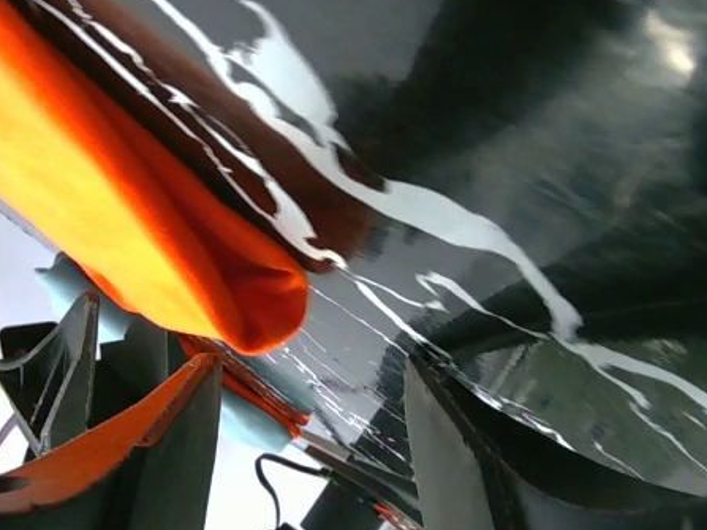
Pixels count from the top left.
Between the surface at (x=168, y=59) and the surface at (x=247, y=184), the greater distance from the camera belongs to the surface at (x=247, y=184).
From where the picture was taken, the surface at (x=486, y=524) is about 0.083 metres away.
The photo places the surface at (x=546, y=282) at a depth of 0.085 metres.
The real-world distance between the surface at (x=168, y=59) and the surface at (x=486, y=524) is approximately 0.085 metres.
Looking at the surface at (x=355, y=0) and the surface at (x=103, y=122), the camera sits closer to the surface at (x=355, y=0).
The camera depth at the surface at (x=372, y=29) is 0.065 metres.
